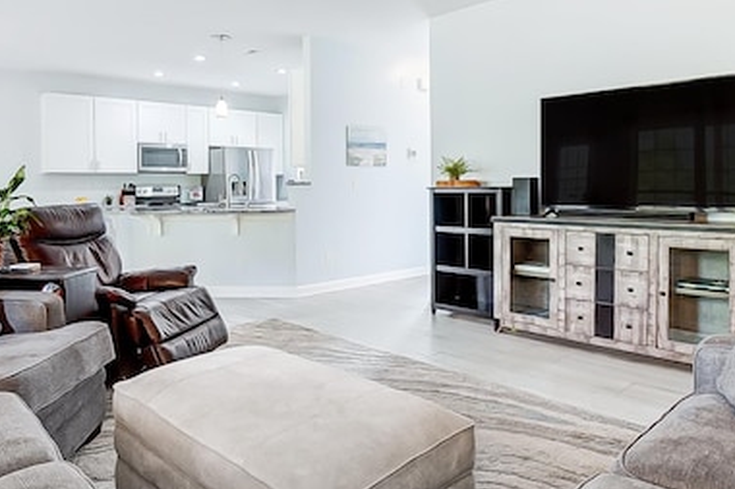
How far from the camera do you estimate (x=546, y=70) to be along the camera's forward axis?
4325 millimetres

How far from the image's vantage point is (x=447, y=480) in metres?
1.55

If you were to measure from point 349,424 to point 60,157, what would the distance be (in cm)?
681

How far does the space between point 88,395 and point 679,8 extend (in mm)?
4072

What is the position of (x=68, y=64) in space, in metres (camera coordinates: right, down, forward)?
(-3.59, -2.17, 6.61)

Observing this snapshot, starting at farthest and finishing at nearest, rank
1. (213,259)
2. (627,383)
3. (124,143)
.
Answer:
(124,143), (213,259), (627,383)

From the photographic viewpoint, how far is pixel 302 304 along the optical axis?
5483mm

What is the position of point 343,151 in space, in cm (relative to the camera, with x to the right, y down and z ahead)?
(-27, -103, 611)

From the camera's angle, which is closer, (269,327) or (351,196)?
(269,327)

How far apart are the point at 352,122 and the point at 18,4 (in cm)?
323

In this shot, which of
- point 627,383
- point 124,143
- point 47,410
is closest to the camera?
point 47,410

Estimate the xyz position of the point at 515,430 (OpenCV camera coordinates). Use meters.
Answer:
(0.66, 0.82, 2.61)

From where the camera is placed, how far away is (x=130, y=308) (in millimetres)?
3094

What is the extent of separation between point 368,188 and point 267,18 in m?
2.26

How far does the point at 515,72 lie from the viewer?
14.8 feet

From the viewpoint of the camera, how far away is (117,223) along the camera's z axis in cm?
585

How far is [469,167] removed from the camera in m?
4.92

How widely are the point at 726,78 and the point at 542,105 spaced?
116 centimetres

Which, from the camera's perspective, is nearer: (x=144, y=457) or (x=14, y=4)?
(x=144, y=457)

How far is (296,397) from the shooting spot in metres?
1.71

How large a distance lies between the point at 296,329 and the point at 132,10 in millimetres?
2990

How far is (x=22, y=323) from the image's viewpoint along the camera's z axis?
246 centimetres
